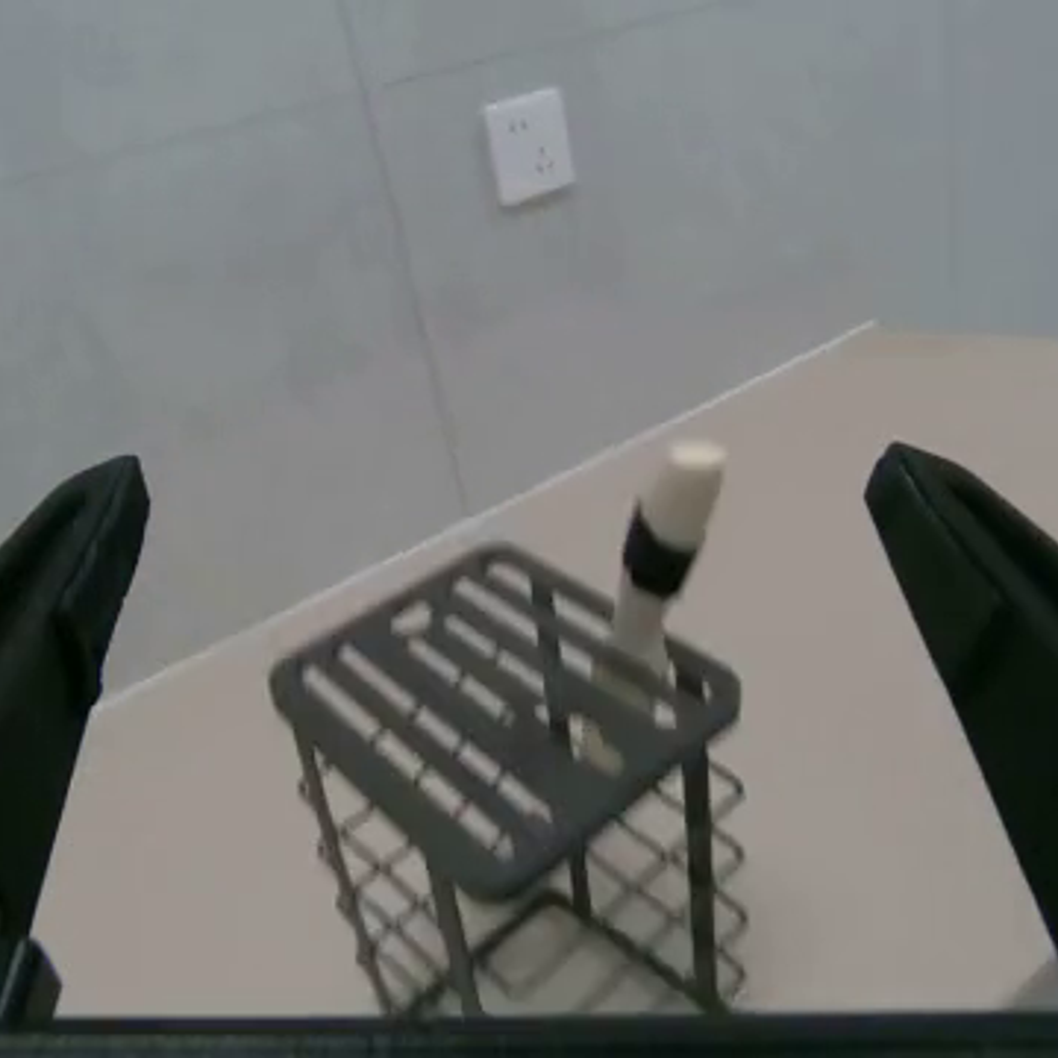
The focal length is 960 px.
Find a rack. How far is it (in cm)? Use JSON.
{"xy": [451, 706], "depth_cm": 31.4}
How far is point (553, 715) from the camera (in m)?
0.305
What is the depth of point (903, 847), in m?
0.485
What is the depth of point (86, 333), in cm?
69.0
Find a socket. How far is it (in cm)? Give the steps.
Location: (527, 145)
Edge pixels: (519, 95), (540, 199)
Span in pixels = sqrt((540 - 519)^2 + (199 - 95)^2) = 106 px
True span ≈ 8.9 cm
Depth = focal length * true span / span in pixels = 960 * 8.9 / 106 = 80.6 cm
